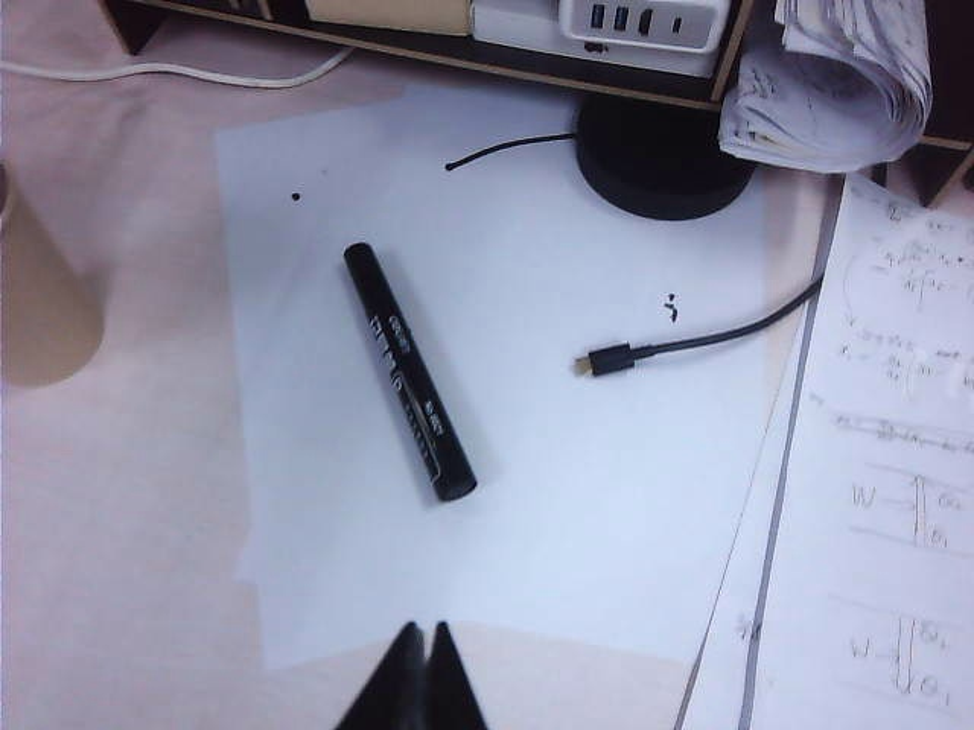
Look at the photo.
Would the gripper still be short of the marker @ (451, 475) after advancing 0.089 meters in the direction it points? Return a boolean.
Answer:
true
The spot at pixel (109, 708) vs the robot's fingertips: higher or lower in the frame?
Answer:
lower
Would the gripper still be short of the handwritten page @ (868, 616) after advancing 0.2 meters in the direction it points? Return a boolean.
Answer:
false
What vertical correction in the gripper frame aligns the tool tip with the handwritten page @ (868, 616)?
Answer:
down 143 millimeters
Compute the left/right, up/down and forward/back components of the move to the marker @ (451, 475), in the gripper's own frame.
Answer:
left 12 millimeters; down 105 millimeters; forward 154 millimeters
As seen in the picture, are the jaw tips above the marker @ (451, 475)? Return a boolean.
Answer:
false
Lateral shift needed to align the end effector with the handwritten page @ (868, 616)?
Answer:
right 150 millimeters
